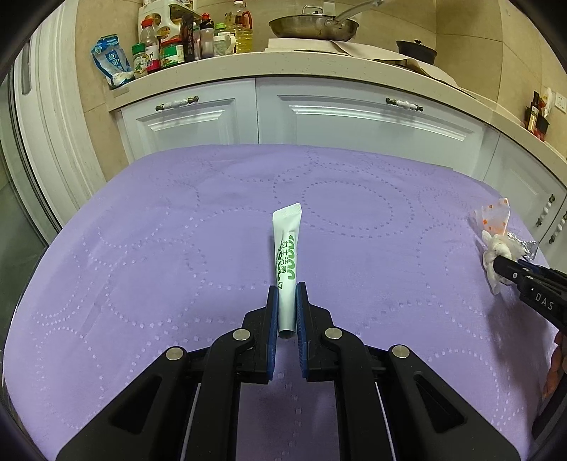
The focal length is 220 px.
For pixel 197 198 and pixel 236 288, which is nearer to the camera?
pixel 236 288

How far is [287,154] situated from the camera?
31.3 centimetres

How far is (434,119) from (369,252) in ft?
1.969

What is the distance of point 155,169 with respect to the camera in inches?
11.49

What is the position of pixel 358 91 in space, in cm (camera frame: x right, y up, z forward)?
(17.9, 36.7, 43.4)

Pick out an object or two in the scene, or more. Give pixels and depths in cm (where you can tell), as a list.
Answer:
- frying pan (314, 26)
- blue bag (111, 60)
- tissue (490, 260)
- dark pot (416, 49)
- purple tablecloth (141, 248): 17.7 cm

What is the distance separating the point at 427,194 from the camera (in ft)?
0.810

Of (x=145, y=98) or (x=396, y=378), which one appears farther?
(x=145, y=98)

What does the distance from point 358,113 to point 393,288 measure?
50.5cm

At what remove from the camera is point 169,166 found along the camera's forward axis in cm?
29.6

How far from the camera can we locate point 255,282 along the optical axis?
157 mm

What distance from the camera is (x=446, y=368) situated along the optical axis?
10.1cm

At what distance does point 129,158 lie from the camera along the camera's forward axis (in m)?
0.498

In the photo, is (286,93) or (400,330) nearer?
(400,330)

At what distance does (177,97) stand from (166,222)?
0.416 m

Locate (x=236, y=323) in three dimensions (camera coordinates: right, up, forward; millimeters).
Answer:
(-33, -56, 133)

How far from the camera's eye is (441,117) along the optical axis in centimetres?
46.2

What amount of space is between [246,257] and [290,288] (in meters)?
0.063
